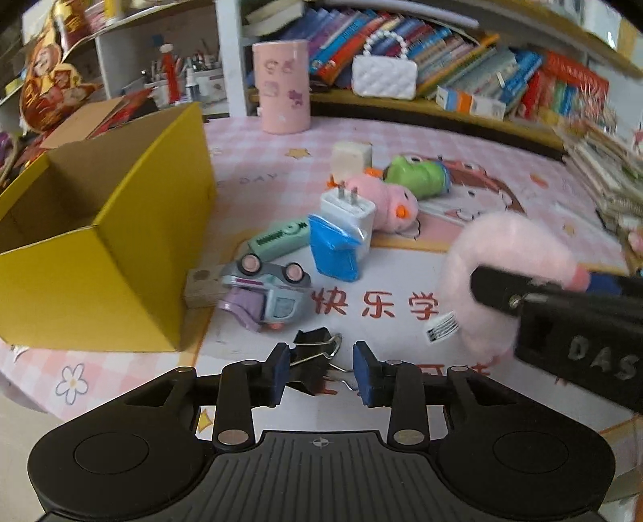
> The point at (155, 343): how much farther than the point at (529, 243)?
7.2cm
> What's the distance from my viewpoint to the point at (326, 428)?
17.1cm
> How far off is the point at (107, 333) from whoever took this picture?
17.6cm
